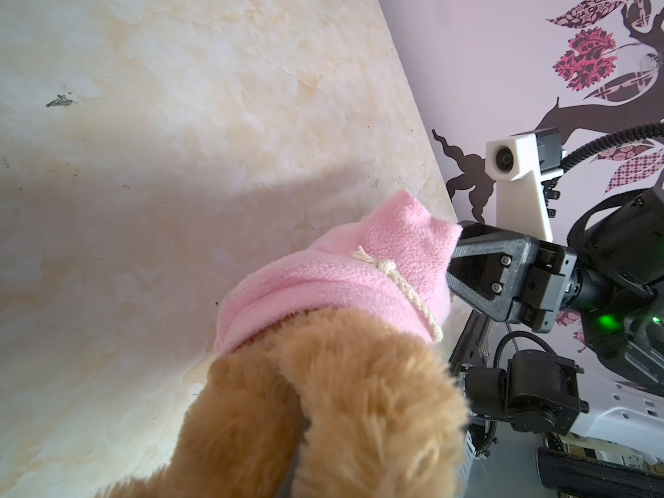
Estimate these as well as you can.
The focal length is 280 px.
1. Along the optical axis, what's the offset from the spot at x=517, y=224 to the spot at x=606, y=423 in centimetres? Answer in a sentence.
The spot at x=606, y=423 is farther from the camera than the spot at x=517, y=224 by 8.5 centimeters.
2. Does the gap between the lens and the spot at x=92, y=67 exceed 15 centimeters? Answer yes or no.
Yes.
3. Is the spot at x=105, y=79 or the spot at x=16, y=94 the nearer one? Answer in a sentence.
Out of the spot at x=105, y=79 and the spot at x=16, y=94, closest to the camera is the spot at x=16, y=94.
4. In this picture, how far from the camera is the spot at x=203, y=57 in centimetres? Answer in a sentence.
Measured from the camera, the spot at x=203, y=57 is 25.7 centimeters away.
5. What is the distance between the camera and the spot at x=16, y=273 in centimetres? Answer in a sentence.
The spot at x=16, y=273 appears at a camera distance of 15.7 centimeters.
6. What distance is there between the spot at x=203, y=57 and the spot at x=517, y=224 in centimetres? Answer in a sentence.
The Euclidean distance from the spot at x=203, y=57 to the spot at x=517, y=224 measures 31.3 centimeters.
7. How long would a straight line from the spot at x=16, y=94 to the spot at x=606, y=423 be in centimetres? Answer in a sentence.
The spot at x=16, y=94 and the spot at x=606, y=423 are 58.6 centimeters apart.
